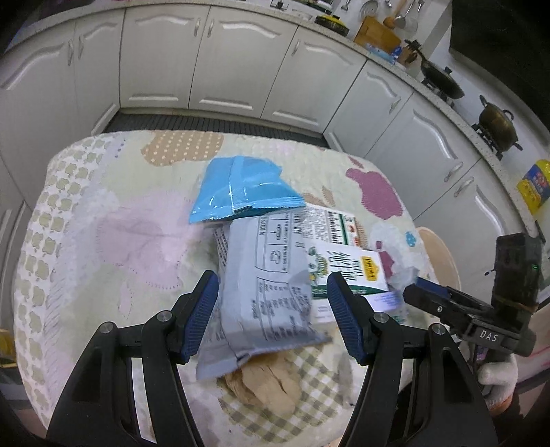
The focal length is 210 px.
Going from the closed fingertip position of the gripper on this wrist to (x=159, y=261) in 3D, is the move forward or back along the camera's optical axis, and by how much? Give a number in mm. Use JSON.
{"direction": "forward", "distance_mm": 38}

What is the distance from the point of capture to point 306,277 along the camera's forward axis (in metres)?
0.13

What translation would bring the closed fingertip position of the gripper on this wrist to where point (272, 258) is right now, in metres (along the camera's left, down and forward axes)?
(-0.001, -0.014, 0.002)

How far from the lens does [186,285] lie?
0.547 ft

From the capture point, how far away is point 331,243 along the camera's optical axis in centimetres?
20.0

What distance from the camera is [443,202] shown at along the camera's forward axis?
59.3 centimetres

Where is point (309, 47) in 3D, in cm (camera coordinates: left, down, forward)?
(-20.6, -95.7, 83.2)

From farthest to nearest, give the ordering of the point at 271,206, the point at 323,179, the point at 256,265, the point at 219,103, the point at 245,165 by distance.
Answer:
the point at 219,103 → the point at 323,179 → the point at 245,165 → the point at 271,206 → the point at 256,265

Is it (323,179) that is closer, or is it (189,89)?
(323,179)

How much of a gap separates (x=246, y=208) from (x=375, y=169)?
34.1 centimetres

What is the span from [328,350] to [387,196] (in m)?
0.30

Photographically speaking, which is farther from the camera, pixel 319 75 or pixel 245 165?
pixel 319 75

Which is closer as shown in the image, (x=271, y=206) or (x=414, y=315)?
(x=271, y=206)

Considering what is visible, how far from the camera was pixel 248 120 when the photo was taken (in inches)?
48.43

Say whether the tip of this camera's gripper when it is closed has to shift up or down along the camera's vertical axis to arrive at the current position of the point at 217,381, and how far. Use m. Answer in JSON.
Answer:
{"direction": "down", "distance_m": 0.085}

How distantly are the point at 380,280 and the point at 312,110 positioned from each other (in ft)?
4.31

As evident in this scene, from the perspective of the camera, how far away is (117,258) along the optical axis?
15.4cm

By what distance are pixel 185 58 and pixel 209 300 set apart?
1.22 metres

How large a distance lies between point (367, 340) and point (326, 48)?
130.3 cm

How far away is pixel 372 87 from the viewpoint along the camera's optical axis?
89.1cm

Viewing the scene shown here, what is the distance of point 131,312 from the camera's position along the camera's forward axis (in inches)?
5.35

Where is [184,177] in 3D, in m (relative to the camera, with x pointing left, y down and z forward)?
(0.099, -0.055, 0.224)

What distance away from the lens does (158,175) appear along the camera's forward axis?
21.4 centimetres

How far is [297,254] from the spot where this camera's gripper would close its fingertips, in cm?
2.4

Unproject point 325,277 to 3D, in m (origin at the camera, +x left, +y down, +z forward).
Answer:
(-0.044, 0.042, 0.166)

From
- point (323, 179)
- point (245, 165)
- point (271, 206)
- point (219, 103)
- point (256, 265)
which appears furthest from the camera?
point (219, 103)

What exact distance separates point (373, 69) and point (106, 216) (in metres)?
1.34
